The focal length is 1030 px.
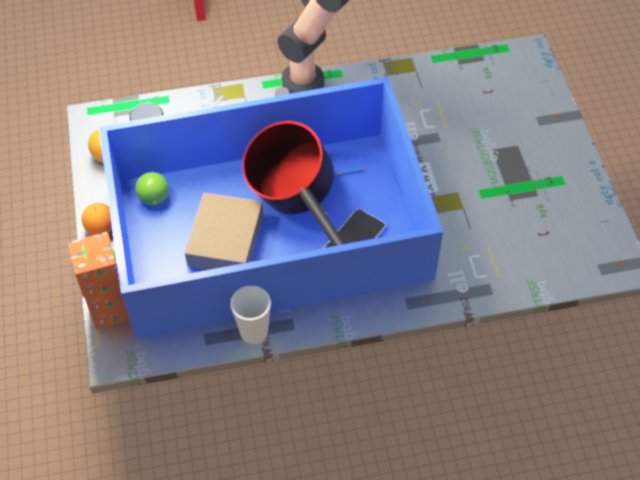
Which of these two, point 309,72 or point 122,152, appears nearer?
point 122,152

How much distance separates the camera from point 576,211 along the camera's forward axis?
2149 mm

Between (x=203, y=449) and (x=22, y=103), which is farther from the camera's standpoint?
(x=22, y=103)

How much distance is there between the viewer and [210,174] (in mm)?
2206

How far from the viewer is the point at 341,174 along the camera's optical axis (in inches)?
86.53

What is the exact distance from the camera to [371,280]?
2002 mm

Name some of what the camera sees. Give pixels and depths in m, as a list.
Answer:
- pot (289, 170): 2.167 m
- cup (251, 307): 1.966 m

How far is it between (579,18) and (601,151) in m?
0.553

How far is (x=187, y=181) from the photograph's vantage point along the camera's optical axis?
219.5cm

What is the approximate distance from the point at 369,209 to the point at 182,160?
16.18 inches

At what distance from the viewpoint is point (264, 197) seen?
2.062m

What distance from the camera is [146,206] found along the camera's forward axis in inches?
85.00

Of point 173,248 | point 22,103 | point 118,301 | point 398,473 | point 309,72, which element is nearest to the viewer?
point 118,301

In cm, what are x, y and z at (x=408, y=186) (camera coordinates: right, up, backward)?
(17.9, 10.8, -207.8)

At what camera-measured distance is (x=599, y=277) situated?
2.057 metres

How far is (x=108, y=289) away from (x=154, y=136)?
369 millimetres

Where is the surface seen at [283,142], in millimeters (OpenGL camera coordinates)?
(-77, 206, -2175)

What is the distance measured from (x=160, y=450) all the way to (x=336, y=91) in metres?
1.001
